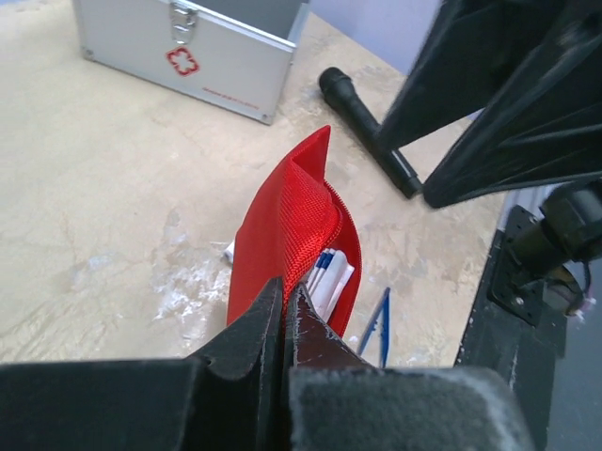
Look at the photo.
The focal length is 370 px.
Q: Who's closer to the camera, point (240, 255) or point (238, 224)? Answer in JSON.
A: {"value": "point (240, 255)"}
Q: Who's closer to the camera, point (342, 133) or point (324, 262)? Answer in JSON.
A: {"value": "point (324, 262)"}
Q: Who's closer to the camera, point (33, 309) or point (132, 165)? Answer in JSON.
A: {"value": "point (33, 309)"}
